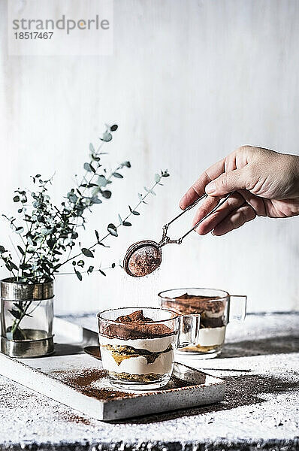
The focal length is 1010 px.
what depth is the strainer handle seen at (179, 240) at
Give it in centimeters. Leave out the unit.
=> 101.8
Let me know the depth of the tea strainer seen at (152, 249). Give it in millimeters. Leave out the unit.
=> 1018
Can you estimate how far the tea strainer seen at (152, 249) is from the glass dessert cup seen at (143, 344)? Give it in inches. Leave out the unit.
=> 6.0
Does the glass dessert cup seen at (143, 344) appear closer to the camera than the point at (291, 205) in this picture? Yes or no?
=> yes
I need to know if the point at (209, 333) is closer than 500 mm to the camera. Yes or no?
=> no
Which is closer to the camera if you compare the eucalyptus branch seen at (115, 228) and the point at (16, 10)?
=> eucalyptus branch seen at (115, 228)
